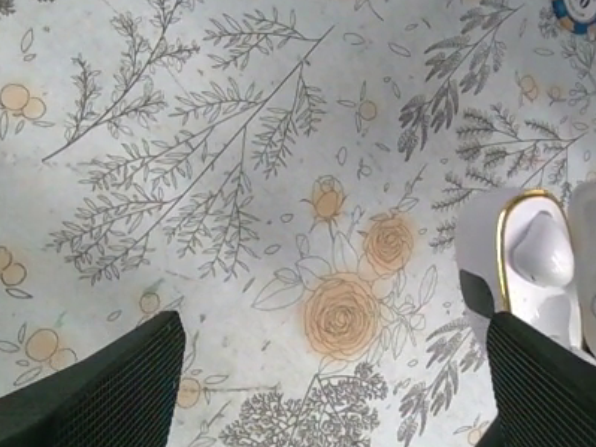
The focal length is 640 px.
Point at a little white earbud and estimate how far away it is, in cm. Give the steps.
Position in the image: (541, 257)
Endpoints: (531, 281), (565, 228)
Span in pixels = √((565 − 531)² + (281 − 228)²) = 63 px
Real span ≈ 1.6 cm
Distance = focal length × real span / span in pixels = 640 × 1.6 / 63 = 16.3 cm
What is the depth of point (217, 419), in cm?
27.9
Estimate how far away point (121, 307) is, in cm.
26.0
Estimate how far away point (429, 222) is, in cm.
32.3
